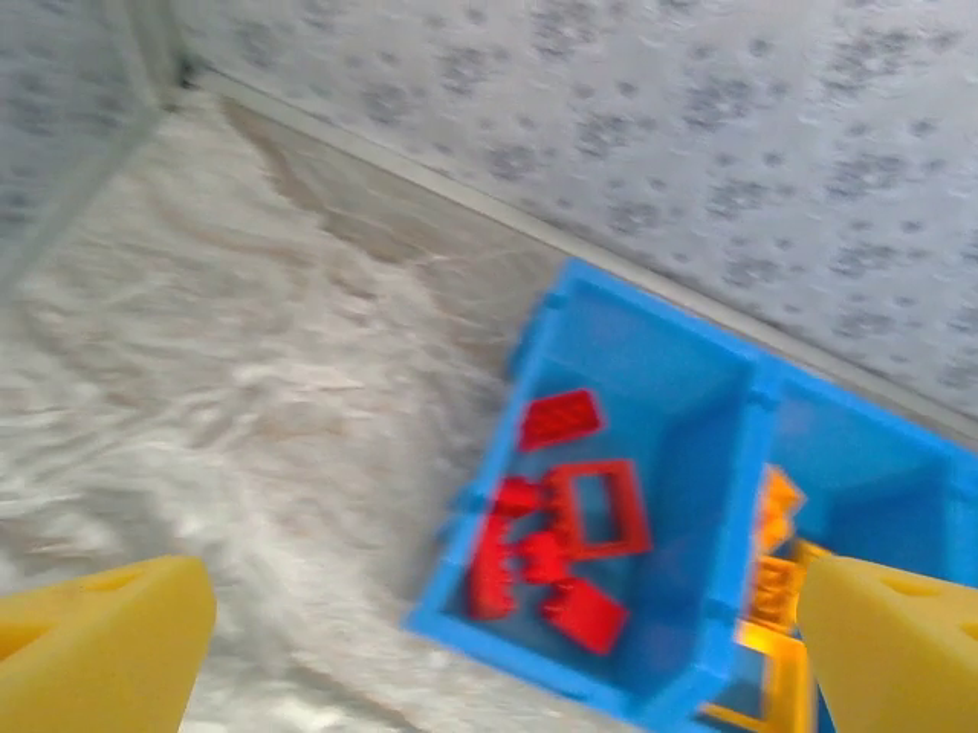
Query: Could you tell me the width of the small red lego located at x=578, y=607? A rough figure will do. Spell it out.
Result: thirty-four millimetres
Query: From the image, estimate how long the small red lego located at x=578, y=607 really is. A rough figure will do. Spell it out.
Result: forty-eight millimetres
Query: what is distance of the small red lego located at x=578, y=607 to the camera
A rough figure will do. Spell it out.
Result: three hundred seventy-nine millimetres
